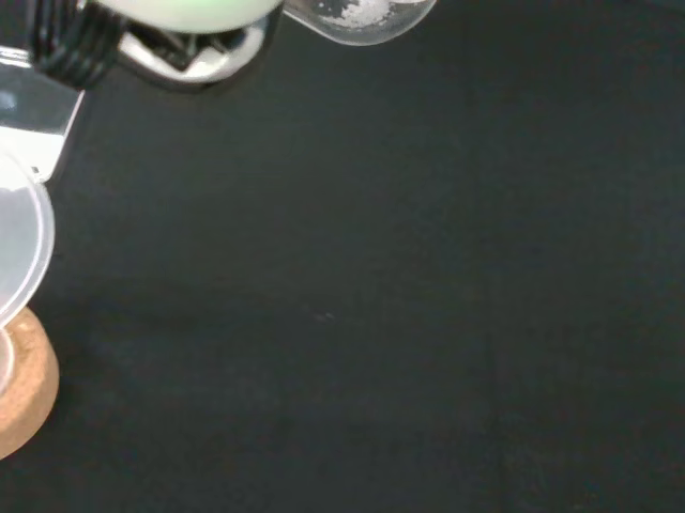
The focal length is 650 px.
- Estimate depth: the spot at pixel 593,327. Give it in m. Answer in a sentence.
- Looking through the camera, the spot at pixel 593,327 is about 0.413 meters away.
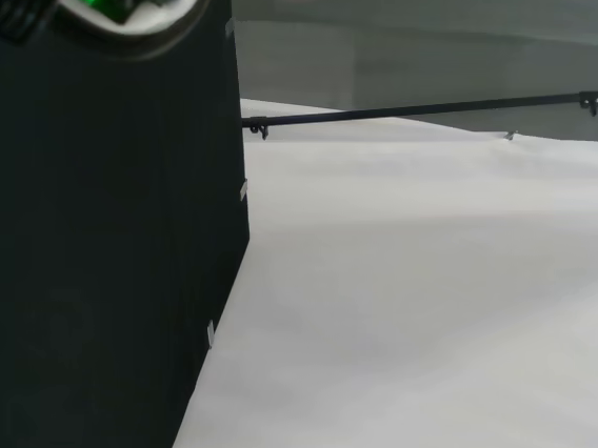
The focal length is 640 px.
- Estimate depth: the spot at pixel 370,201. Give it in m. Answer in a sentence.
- Looking through the camera, the spot at pixel 370,201 is about 1.240 meters away.
